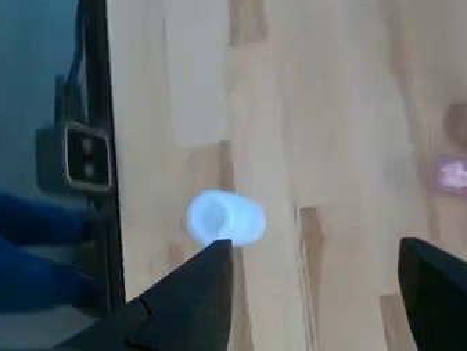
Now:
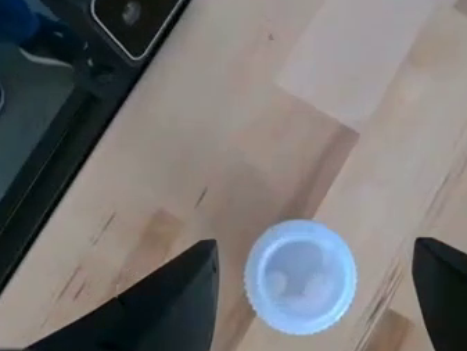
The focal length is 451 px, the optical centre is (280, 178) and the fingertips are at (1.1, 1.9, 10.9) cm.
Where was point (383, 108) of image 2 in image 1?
[231, 120]
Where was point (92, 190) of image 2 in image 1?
[134, 259]
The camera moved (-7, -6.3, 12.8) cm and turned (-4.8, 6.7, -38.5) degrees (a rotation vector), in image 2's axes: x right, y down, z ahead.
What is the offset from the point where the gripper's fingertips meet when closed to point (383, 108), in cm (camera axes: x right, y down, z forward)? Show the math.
Same point in image 1: (231, 120)
Lens distortion: small
With the camera's turn undone = (231, 120) rotated by (4.8, -6.7, 38.5) degrees = (241, 47)
Parallax in x = 241 - 383 = -142 px
Pixels from centre = 241 - 280 = -39 px
Depth = (focal length * move right - pixels from centre * move ahead) / parallax = (451 * (-7) - (-39) * 12.8) / (-142) = (-3157 - (-499.2)) / (-142) = -2657.8 / (-142) = 18.7 cm
Right of the camera = (x - centre x) * depth / focal length = (383 - 280) * 18.7 / 451 = 4.3 cm
Down from the camera = (y - centre y) * depth / focal length = (108 - 178) * 18.7 / 451 = -2.9 cm
From the fingertips = (right, down, depth) - fingertips = (4.3, -2.9, 18.7) - (1.1, 1.9, 10.9) = (3.2, -4.8, 7.8) cm
If I closed now, would that point be between the fingertips? no
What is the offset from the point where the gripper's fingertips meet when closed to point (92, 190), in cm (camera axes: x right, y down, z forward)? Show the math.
Same point in image 1: (134, 259)
Lens distortion: small
With the camera's turn undone = (134, 259) rotated by (4.8, -6.7, 38.5) degrees = (70, 96)
Parallax in y = 96 - 190 = -94 px
Pixels from centre = 96 - 178 = -82 px
Depth = (focal length * move down - pixels from centre * move ahead) / parallax = (451 * (-6.3) - (-82) * 12.8) / (-94) = (-2841.3 - (-1049.6)) / (-94) = -1791.7 / (-94) = 19.1 cm
Right of the camera = (x - centre x) * depth / focal length = (92 - 280) * 19.1 / 451 = -8.0 cm
Down from the camera = (y - centre y) * depth / focal length = (190 - 178) * 19.1 / 451 = 0.5 cm
From the fingertips = (right, down, depth) - fingertips = (-8.0, 0.5, 19.1) - (1.1, 1.9, 10.9) = (-9.1, -1.4, 8.2) cm
If I closed now, would that point be between the fingertips? no
